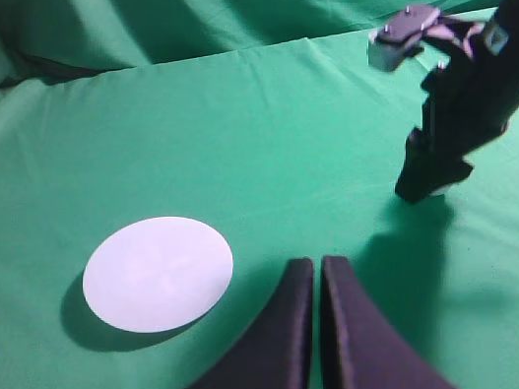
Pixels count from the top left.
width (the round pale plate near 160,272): 117 mm
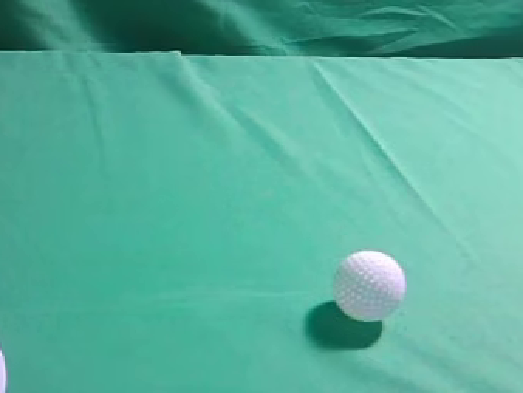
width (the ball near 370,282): 37 mm
